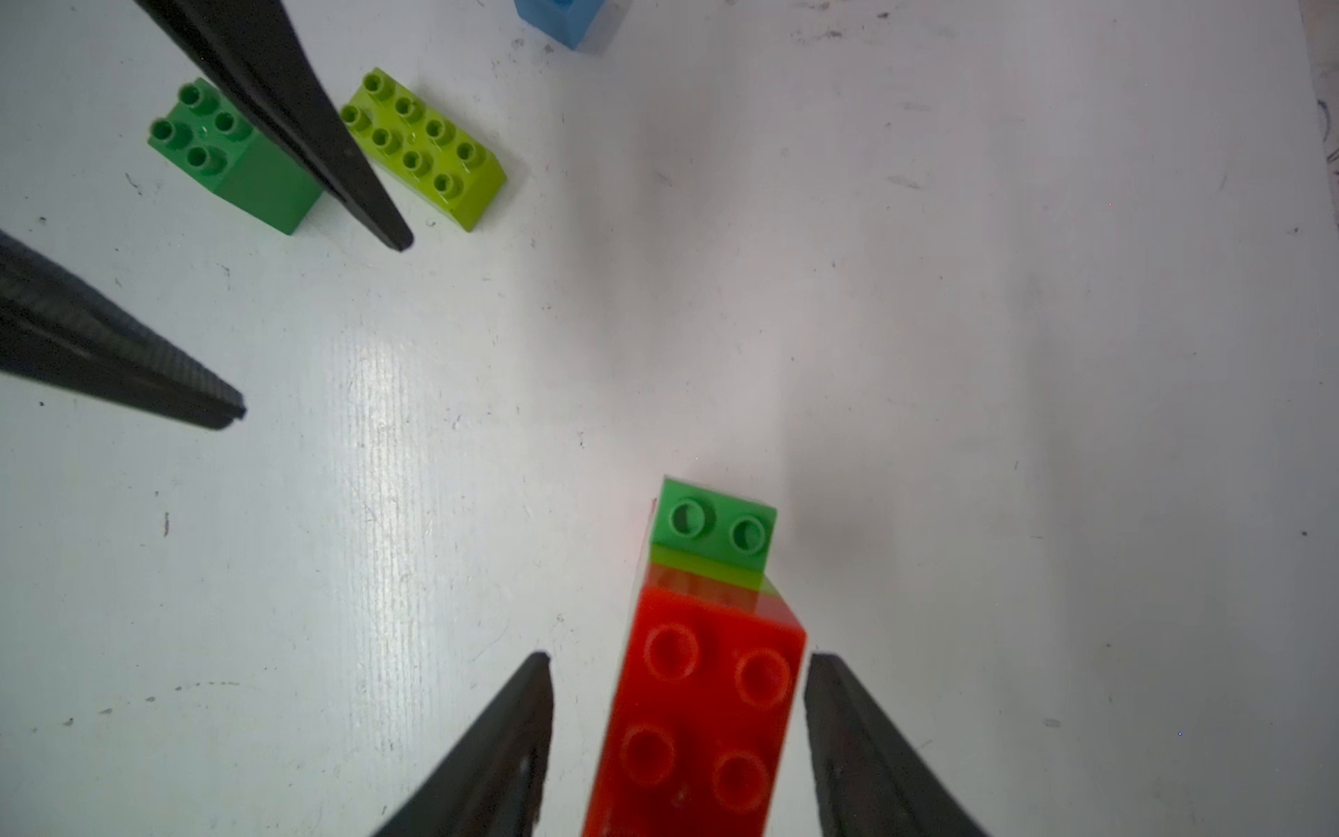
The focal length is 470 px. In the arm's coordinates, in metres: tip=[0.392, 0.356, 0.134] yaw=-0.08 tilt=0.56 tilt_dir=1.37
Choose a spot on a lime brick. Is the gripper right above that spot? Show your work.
Lime brick: pixel (415, 144)
Going straight down, the gripper lands at: (677, 683)
Gap right in the image ≈ -0.108 m
Gap up in the image ≈ 0.170 m
Image right, in the arm's axes = (cos(yaw), sin(yaw)) = (cos(-0.08), sin(-0.08)) = (0.997, -0.080)
Image up, in the arm's axes = (-sin(yaw), cos(yaw)) = (0.080, 0.997)
Move = gap right × image right + gap up × image up = -0.108 × (0.997, -0.080) + 0.170 × (0.080, 0.997) = (-0.094, 0.178) m
Target = tip + move = (0.392, 0.356) + (-0.094, 0.178) = (0.298, 0.534) m
Distance to move = √((-0.094)² + 0.178²) = 0.201 m
Lined up (within 0.02 m)? 0.201 ≥ 0.02, so no
